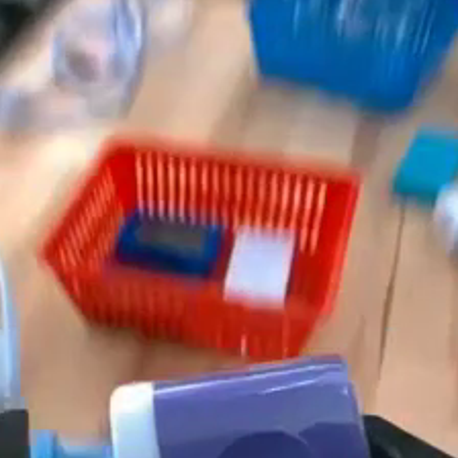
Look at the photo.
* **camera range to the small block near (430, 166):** 0.434 meters
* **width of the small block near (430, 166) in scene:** 0.035 meters
